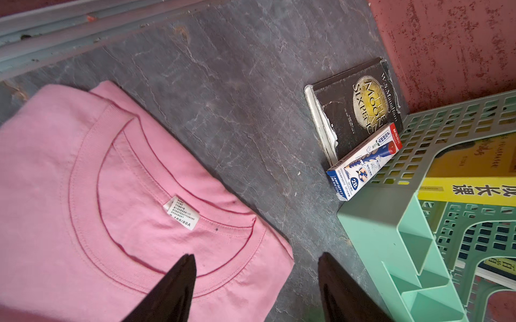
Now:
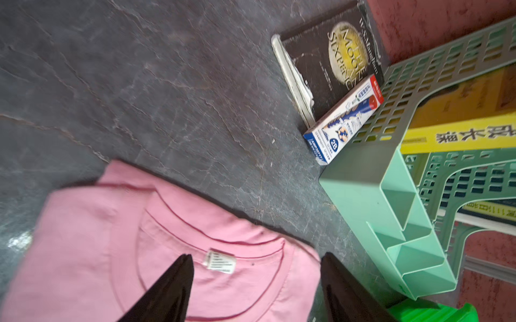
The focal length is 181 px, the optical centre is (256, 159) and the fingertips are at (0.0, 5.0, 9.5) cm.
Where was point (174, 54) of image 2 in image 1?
[228, 96]
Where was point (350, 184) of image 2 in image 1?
[368, 222]
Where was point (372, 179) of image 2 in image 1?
[389, 220]
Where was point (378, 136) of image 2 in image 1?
[396, 180]
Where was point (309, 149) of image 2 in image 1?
[330, 184]
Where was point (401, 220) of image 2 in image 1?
[418, 265]
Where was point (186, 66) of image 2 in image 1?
[236, 106]
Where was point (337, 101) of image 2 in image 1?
[358, 144]
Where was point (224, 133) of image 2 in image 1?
[259, 162]
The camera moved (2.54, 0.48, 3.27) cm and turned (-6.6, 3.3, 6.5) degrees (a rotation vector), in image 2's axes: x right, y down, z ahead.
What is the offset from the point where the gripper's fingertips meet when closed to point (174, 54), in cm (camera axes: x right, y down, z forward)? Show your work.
Same point in image 1: (228, 96)
Lens distortion: small
Corrected for the turn = (228, 96) rotated by (6.6, -3.3, -6.5) degrees = (207, 75)
Shift in x = 207 - 174 = 33 px
Pixels from centre = 207 - 256 = -49 px
Depth = (focal length * move right - pixels from centre * move ahead) / shift = (181 * 2.54 - (-49) * 3.27) / 33 = (459.74 - (-160.23)) / 33 = 619.97 / 33 = 18.8 cm
Right of the camera ~ -8.5 cm
Down from the camera ~ -10.3 cm
From the fingertips = (right, down, depth) - fingertips = (-8.5, -10.3, 18.8) - (0.0, 5.0, 9.5) = (-8.5, -15.3, 9.3) cm
Is that point where the fingertips would close? no
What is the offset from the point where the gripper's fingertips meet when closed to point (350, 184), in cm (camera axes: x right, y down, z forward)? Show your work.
Same point in image 1: (368, 222)
Lens distortion: small
Corrected for the turn = (368, 222) rotated by (6.6, -3.3, -6.5) degrees = (356, 186)
Shift in x = 356 - 350 = 6 px, too small to triangulate
Depth by eye ~ 23.9 cm
Right of the camera ~ 12.5 cm
Down from the camera ~ 3.1 cm
From the fingertips = (right, down, depth) - fingertips = (12.5, 3.1, 23.9) - (0.0, 5.0, 9.5) = (12.5, -1.9, 14.4) cm
Is that point where the fingertips would close? no
